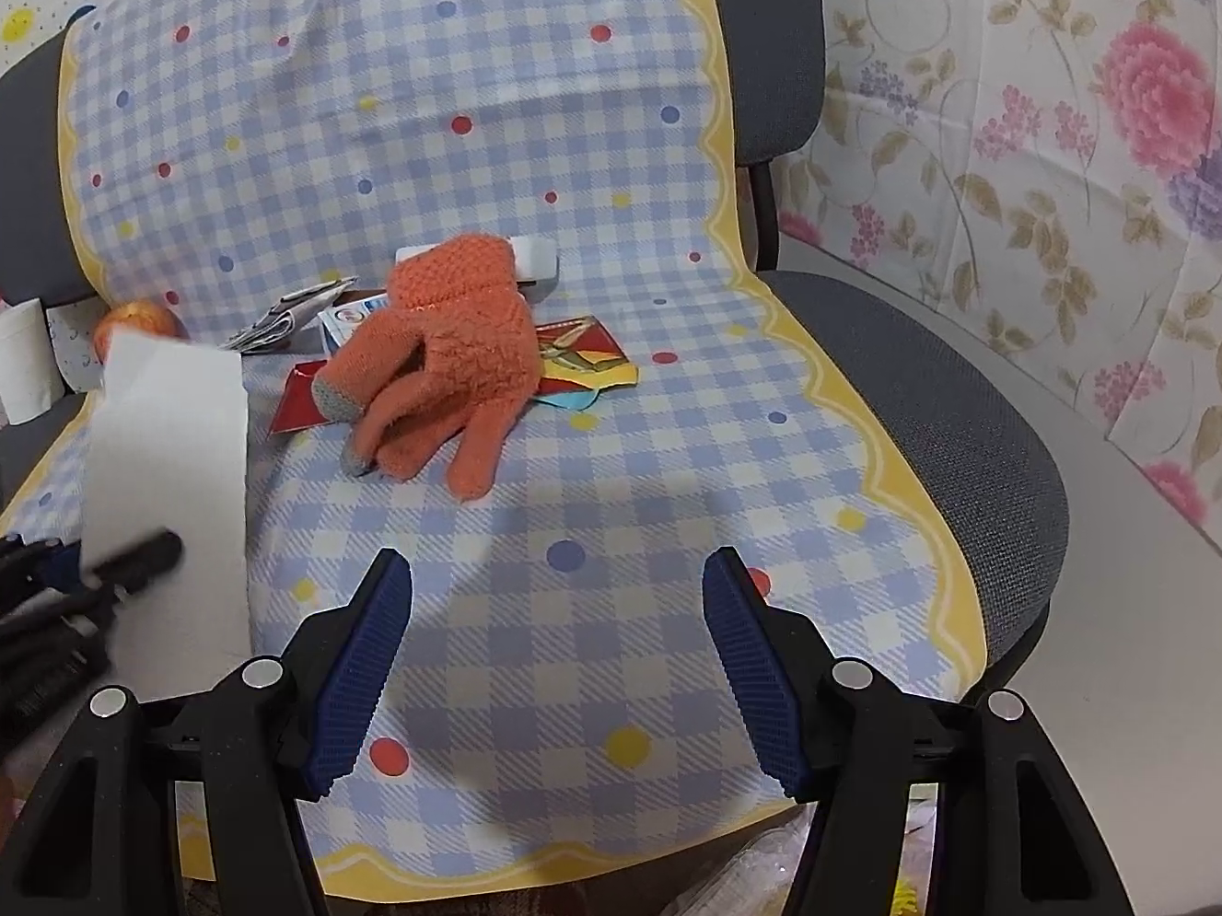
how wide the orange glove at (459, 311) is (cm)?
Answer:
8.8 cm
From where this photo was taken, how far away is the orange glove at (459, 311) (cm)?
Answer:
27.0 cm
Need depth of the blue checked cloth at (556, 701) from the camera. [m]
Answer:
0.174 m
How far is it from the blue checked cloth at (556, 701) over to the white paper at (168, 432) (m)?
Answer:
0.198 m
